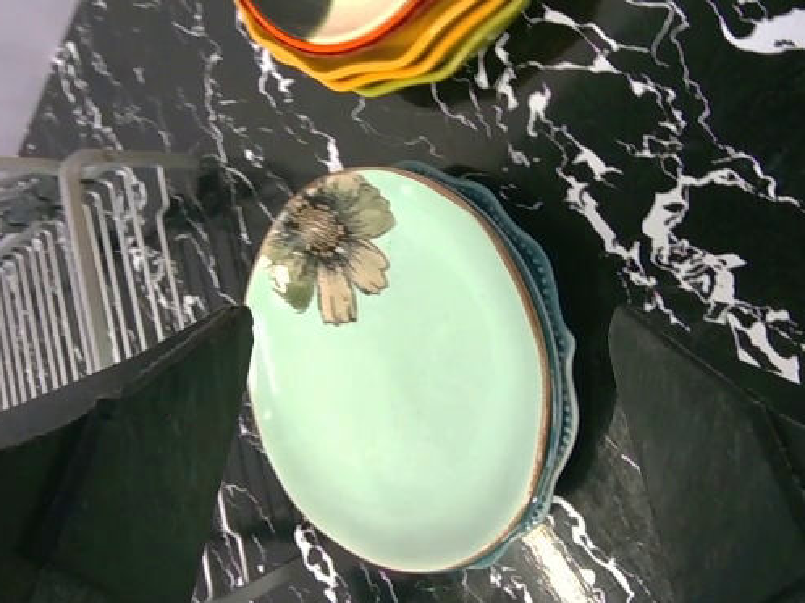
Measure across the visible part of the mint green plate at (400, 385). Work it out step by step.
True span ~ 19.1 cm
Opposite edges: (392, 169), (406, 571)
Span in the image = sqrt((406 - 392)**2 + (571 - 169)**2) = 402 px
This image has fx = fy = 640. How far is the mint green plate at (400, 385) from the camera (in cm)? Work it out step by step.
Depth = focal length * true span / span in the image = 640 * 19.1 / 402 = 30.4 cm
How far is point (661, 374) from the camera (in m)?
0.116
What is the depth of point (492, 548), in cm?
27.2
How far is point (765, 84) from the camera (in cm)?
23.6
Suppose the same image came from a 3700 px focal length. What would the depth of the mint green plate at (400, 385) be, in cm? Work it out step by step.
Depth = focal length * true span / span in the image = 3700 * 19.1 / 402 = 175.8 cm
